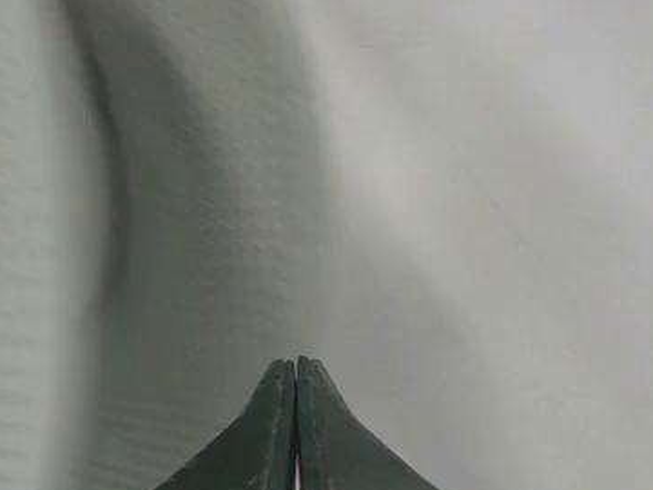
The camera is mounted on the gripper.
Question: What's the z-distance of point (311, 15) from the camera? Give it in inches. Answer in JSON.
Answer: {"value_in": 23}

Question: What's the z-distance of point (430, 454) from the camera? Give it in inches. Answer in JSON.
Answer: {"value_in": 15}

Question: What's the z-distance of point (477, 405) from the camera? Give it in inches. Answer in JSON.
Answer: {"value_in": 16}

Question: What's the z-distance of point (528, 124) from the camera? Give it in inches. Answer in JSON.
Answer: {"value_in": 19}

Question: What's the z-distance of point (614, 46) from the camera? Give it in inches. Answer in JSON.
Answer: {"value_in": 20}

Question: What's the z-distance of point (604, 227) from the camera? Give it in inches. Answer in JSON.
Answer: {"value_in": 17}

